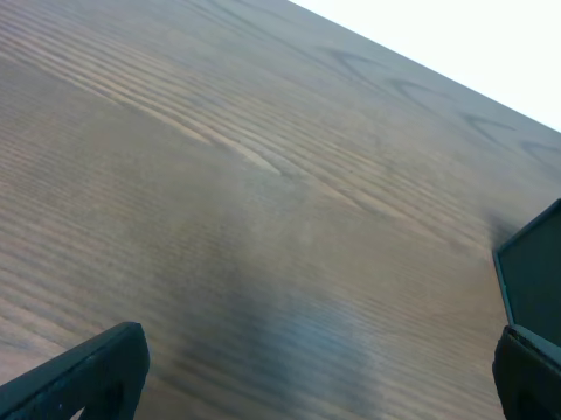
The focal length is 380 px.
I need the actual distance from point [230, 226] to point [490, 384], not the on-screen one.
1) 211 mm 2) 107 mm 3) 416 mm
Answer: 1) 211 mm
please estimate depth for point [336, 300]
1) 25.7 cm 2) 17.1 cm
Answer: 1) 25.7 cm
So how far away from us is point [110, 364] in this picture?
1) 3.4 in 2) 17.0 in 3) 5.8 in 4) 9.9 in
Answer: 1) 3.4 in
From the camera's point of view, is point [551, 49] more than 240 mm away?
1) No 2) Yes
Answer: 2) Yes
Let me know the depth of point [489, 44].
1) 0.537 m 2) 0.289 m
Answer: 1) 0.537 m
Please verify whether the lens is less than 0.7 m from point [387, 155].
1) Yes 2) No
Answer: 1) Yes
